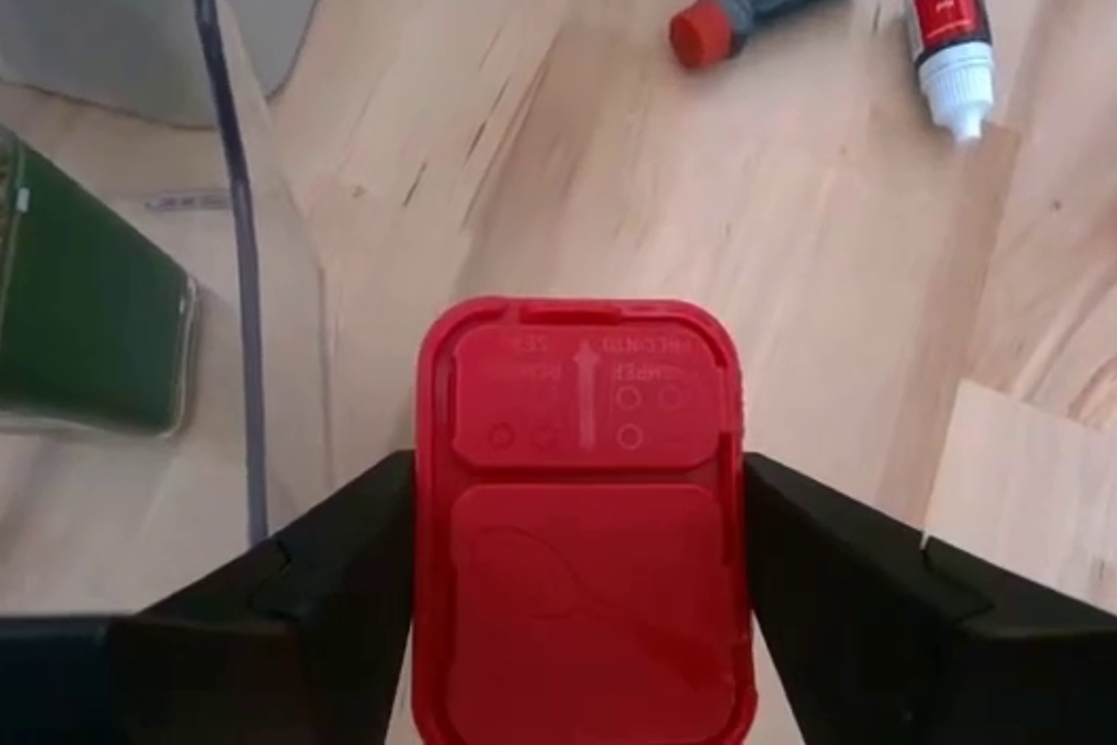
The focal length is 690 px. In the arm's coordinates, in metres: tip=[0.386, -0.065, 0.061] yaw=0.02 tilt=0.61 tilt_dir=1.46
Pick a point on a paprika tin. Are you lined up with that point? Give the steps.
Paprika tin: at (578, 521)
Where the gripper would land if it went straight down: (580, 489)
Offset right in the image ≈ -0.002 m
Offset up in the image ≈ -0.005 m
Image right, in the arm's axes = (cos(yaw), sin(yaw)) = (cos(0.02), sin(0.02)) = (1.000, 0.020)
Image up, in the arm's axes = (-sin(yaw), cos(yaw)) = (-0.020, 1.000)
Move = offset right × image right + offset up × image up = -0.002 × (1.000, 0.020) + (-0.005) × (-0.020, 1.000) = (-0.002, -0.005) m
New position = tip + move = (0.386, -0.065) + (-0.002, -0.005) = (0.384, -0.070) m
Length of the move = √((-0.002)² + (-0.005)²) = 0.005 m
Lined up (within 0.02 m)? 0.005 < 0.02, so yes
